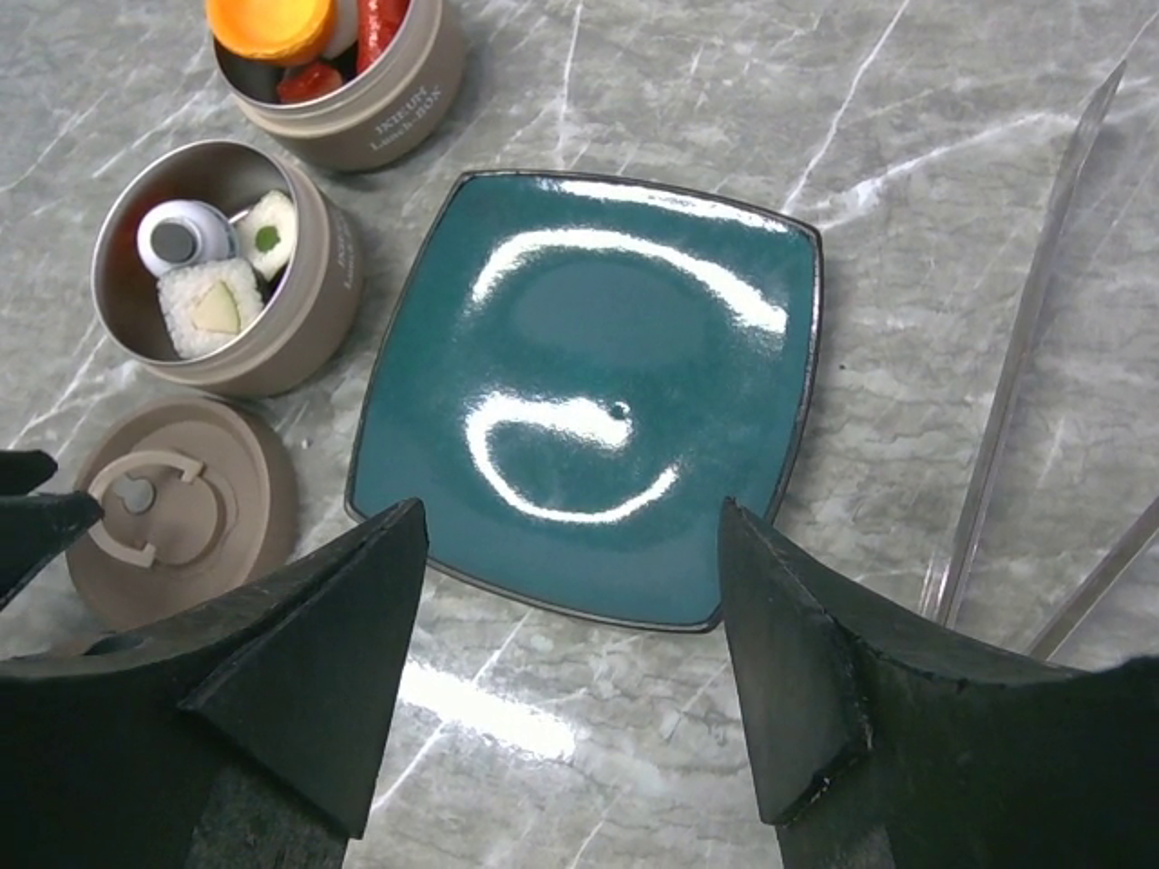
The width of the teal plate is 0.186 meters.
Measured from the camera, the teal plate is 0.306 meters away.
